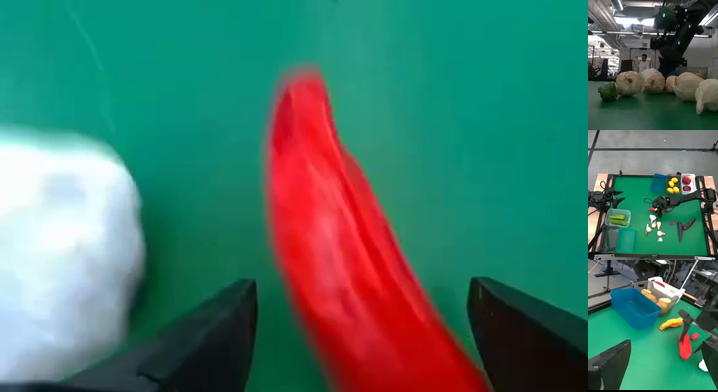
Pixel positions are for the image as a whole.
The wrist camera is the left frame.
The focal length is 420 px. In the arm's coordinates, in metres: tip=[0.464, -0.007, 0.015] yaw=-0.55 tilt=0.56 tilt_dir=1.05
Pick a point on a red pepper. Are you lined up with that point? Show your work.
Red pepper: at (351, 319)
Where the gripper would land: (358, 303)
Error right in the picture: about -0.002 m
Error up in the picture: about -0.005 m
Picture right, in the arm's axes = (cos(yaw), sin(yaw)) = (cos(-0.55), sin(-0.55)) = (0.853, -0.523)
Picture up, in the arm's axes = (-sin(yaw), cos(yaw)) = (0.523, 0.853)
Move = error right * picture right + error up * picture up = -0.002 * (0.853, -0.523) + (-0.005) * (0.523, 0.853) = (-0.004, -0.003) m
New position = tip + move = (0.464, -0.007) + (-0.004, -0.003) = (0.460, -0.010) m
Distance to move = sqrt((-0.004)^2 + (-0.003)^2) = 0.005 m
Lined up (within 0.02 m)? 0.005 < 0.02, so yes
